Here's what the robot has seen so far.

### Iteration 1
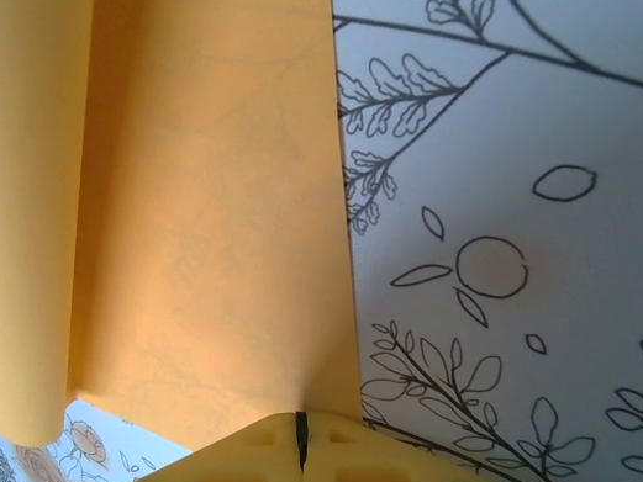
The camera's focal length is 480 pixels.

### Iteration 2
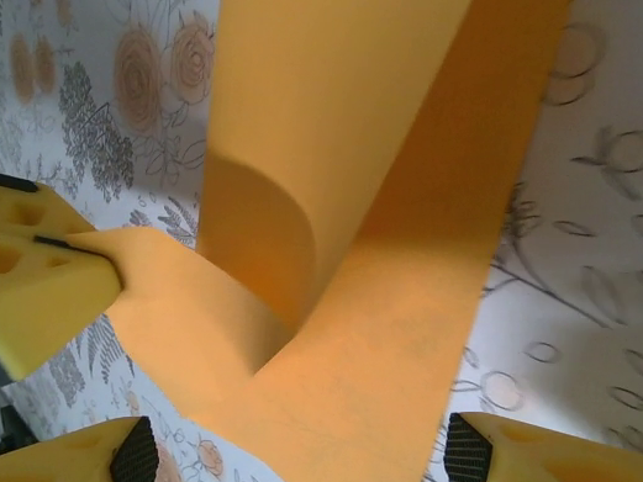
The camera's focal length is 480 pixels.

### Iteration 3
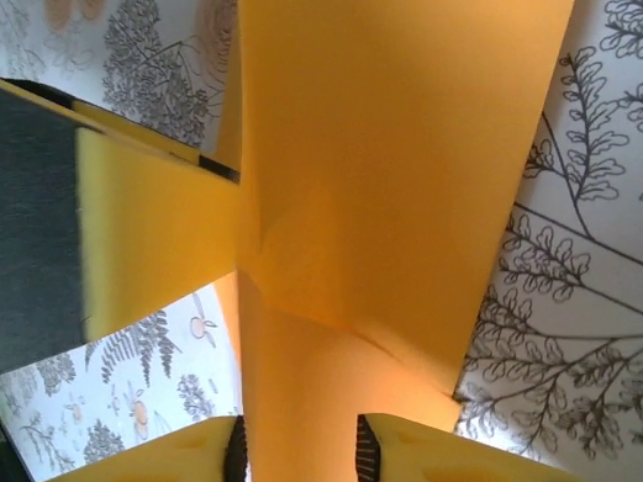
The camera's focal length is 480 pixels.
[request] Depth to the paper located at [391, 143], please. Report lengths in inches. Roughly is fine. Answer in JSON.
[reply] {"estimate_in": 4}
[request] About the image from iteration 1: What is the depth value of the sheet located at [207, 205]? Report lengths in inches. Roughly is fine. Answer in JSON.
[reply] {"estimate_in": 3}
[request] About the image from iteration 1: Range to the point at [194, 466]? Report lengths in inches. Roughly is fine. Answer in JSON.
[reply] {"estimate_in": 3}
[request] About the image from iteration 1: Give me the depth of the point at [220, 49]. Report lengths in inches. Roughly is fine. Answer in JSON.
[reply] {"estimate_in": 3}
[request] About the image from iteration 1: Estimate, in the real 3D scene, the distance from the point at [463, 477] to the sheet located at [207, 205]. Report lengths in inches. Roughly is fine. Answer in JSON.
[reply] {"estimate_in": 2}
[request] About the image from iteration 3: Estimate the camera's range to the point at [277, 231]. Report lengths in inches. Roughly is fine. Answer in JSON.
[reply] {"estimate_in": 5}
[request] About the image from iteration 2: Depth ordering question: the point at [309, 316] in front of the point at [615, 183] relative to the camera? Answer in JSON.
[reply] {"estimate": false}
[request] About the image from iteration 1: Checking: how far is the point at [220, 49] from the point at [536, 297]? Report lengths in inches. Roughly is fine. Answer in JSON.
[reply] {"estimate_in": 2}
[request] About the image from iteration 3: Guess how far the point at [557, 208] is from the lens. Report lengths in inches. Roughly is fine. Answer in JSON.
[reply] {"estimate_in": 4}
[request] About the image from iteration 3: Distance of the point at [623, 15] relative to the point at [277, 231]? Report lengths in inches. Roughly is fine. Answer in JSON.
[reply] {"estimate_in": 3}
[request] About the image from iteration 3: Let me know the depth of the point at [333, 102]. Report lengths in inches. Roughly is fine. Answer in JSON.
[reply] {"estimate_in": 5}
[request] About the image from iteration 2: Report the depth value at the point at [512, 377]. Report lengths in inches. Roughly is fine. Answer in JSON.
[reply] {"estimate_in": 4}
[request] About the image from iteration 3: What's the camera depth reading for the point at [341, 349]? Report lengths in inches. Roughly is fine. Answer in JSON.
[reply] {"estimate_in": 5}
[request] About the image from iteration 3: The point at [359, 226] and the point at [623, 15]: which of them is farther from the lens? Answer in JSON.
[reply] {"estimate": "point at [359, 226]"}
